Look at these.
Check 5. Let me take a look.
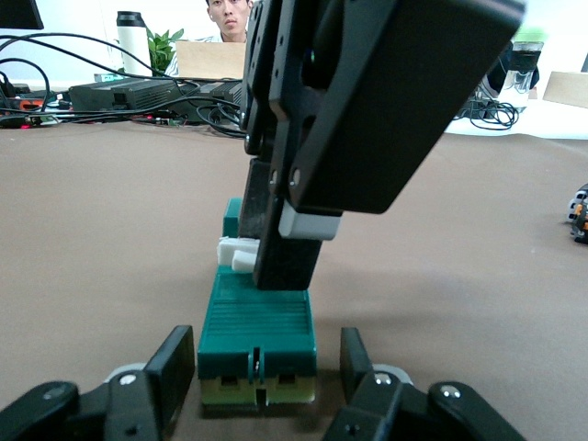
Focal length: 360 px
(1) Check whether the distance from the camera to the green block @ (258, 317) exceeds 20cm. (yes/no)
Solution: No
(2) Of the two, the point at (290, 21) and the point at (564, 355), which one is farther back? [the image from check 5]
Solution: The point at (564, 355), it's more distant.
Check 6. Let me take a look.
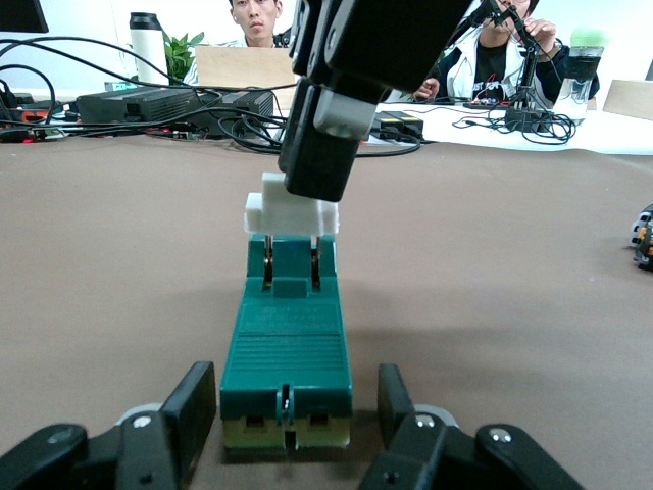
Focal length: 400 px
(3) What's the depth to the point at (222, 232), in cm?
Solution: Looks like 30.7cm.
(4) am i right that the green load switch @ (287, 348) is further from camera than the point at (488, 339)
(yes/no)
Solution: No
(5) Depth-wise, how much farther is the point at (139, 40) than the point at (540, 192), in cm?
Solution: Roughly 41.2cm.
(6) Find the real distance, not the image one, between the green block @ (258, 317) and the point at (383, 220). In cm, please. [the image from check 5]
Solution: The distance is about 18.3cm.
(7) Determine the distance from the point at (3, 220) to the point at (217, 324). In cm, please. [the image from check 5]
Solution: 24.5cm or so.
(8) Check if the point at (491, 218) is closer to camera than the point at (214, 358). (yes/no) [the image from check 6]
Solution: No
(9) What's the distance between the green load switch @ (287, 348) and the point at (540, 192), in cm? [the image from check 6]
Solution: Around 38.5cm.
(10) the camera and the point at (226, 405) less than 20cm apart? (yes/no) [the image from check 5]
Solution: Yes
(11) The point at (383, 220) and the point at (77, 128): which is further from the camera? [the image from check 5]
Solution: That's the point at (77, 128).
